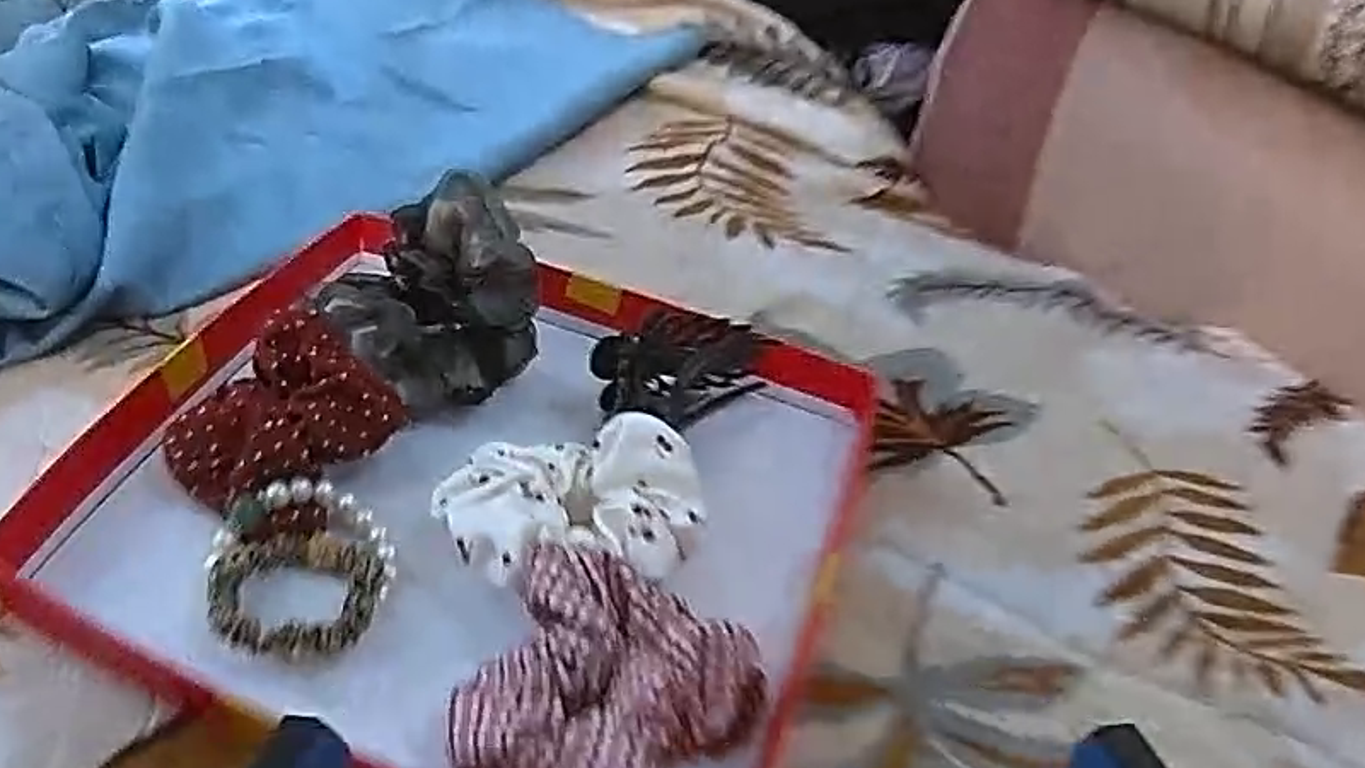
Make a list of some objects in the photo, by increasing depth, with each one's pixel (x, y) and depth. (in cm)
1. beaded bracelet: [348, 543], 34.3 cm
2. dark red scrunchie: [306, 405], 34.9 cm
3. white scrunchie: [635, 494], 35.3 cm
4. gray scrunchie: [449, 320], 40.8 cm

